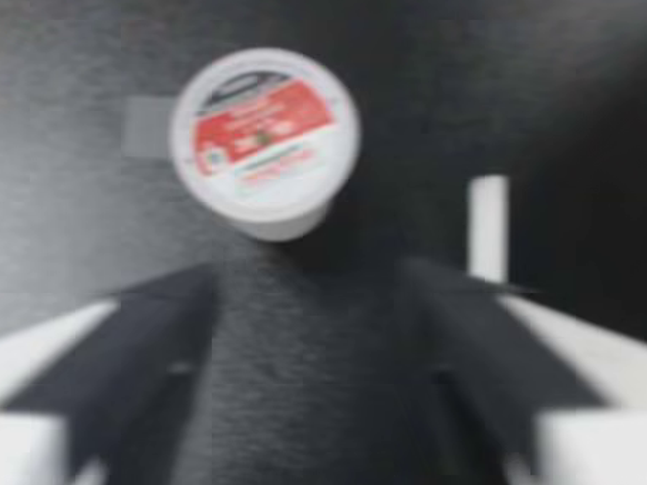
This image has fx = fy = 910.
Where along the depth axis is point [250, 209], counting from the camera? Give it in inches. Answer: 9.6
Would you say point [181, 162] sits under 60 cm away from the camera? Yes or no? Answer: yes
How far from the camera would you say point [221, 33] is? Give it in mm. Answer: 301
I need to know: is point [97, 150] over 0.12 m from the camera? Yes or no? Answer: yes
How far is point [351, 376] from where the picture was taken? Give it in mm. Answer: 271
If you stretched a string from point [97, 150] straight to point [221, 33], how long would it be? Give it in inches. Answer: 2.2
